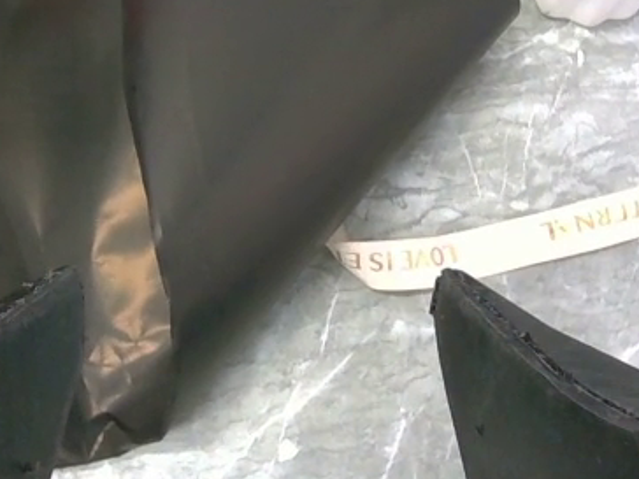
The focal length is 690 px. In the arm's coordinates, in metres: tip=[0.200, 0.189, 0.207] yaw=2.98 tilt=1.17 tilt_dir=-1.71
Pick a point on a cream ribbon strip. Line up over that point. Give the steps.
Cream ribbon strip: pixel (629, 214)
Spot straight below the gripper: (298, 357)
Offset right in the image ≈ 0.172 m
Offset up in the image ≈ 0.073 m
Image right, in the arm's axes = (cos(yaw), sin(yaw)) = (cos(2.98), sin(2.98)) = (-0.987, 0.161)
Image up, in the arm's axes = (-sin(yaw), cos(yaw)) = (-0.161, -0.987)
Move = offset right · image right + offset up · image up = 0.172 · (-0.987, 0.161) + 0.073 · (-0.161, -0.987) = (-0.182, -0.044) m
Target = tip + move = (0.200, 0.189) + (-0.182, -0.044) = (0.018, 0.145) m
Distance to move = √((-0.182)² + (-0.044)²) = 0.187 m
Lined up before moving (within 0.02 m)? 0.187 ≥ 0.02, so no
